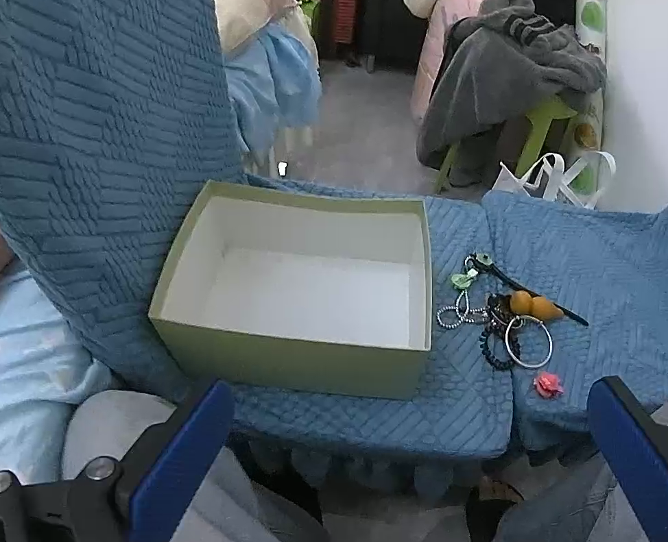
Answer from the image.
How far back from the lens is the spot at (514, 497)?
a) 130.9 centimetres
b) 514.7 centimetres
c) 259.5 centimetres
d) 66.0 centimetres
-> d
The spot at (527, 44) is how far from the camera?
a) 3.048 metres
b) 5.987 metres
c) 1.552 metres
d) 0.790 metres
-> d
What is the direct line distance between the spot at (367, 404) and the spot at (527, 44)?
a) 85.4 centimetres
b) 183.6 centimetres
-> a
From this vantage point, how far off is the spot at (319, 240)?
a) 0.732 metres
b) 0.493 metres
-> b
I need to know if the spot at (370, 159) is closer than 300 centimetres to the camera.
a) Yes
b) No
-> a
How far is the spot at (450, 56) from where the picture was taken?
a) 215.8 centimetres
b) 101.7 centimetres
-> b
